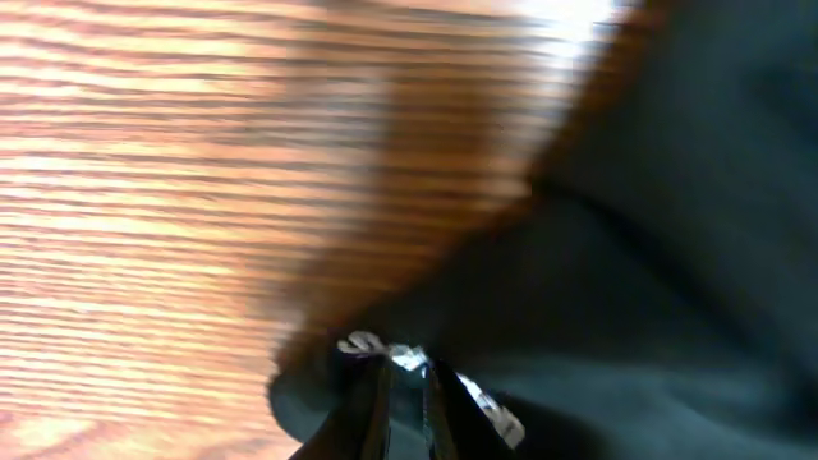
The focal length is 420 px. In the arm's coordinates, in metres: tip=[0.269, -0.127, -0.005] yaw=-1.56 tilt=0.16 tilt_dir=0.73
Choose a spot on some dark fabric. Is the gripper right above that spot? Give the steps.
Dark fabric: at (620, 311)
Where the gripper would land: (406, 378)
Gap right in the image ≈ 0.044 m
Gap up in the image ≈ 0.021 m
Image right, in the arm's axes = (cos(yaw), sin(yaw)) = (cos(-1.56), sin(-1.56)) = (0.011, -1.000)
Image up, in the arm's axes = (-sin(yaw), cos(yaw)) = (1.000, 0.011)
Move = gap right × image right + gap up × image up = 0.044 × (0.011, -1.000) + 0.021 × (1.000, 0.011) = (0.021, -0.044) m
New position = tip + move = (0.269, -0.127) + (0.021, -0.044) = (0.290, -0.171) m
Length of the move = √(0.021² + (-0.044)²) = 0.049 m
Lined up (within 0.02 m)? 0.049 ≥ 0.02, so no
